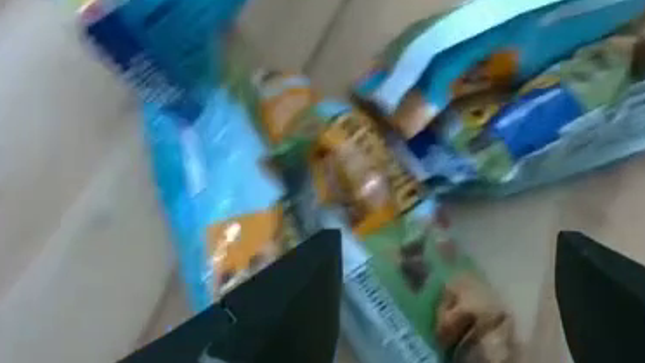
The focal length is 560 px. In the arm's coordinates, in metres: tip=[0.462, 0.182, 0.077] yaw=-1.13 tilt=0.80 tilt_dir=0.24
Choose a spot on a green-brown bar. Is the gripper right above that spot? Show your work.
Green-brown bar: pixel (436, 299)
Going straight down, the gripper lands at: (410, 290)
Offset right in the image ≈ 0.007 m
Offset up in the image ≈ -0.002 m
Image right, in the arm's axes = (cos(yaw), sin(yaw)) = (cos(-1.13), sin(-1.13)) = (0.427, -0.904)
Image up, in the arm's axes = (-sin(yaw), cos(yaw)) = (0.904, 0.427)
Move = offset right * image right + offset up * image up = 0.007 * (0.427, -0.904) + (-0.002) * (0.904, 0.427) = (0.001, -0.007) m
New position = tip + move = (0.462, 0.182) + (0.001, -0.007) = (0.463, 0.175) m
Length of the move = sqrt(0.001^2 + (-0.007)^2) = 0.007 m
Lined up (within 0.02 m)? 0.007 < 0.02, so yes
